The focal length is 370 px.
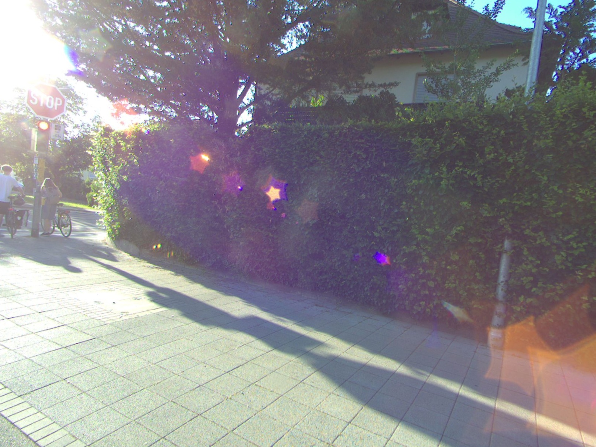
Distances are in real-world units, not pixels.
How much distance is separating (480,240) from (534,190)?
0.85 m

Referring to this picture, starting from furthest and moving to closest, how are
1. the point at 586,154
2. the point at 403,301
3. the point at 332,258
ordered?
the point at 332,258
the point at 403,301
the point at 586,154

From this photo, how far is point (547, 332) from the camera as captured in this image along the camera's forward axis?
445 cm

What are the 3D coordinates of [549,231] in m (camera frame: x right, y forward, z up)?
(3.10, 4.42, -0.10)

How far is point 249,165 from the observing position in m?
6.66

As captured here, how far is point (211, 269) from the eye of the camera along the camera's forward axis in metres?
7.57

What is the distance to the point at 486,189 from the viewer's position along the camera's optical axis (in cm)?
470

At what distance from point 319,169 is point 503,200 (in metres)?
2.71

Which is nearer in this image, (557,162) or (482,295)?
(557,162)

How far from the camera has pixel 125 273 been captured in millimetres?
6803

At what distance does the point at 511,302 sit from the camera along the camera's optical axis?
461cm

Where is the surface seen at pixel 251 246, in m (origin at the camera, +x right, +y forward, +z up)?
(-0.86, 6.80, -0.41)

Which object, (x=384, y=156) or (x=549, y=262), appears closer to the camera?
(x=549, y=262)

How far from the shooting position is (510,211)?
181 inches

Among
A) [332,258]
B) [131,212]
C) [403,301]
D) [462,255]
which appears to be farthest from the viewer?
[131,212]

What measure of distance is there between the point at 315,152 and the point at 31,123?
113ft

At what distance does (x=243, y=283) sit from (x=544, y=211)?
5.01 metres

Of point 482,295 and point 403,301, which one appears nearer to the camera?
point 482,295

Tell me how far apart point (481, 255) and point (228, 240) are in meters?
4.83

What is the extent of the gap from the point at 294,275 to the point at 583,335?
4.15 metres

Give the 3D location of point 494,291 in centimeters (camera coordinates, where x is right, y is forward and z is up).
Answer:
(258, 471, -86)

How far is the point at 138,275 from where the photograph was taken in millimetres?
6759

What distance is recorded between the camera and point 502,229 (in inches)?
184
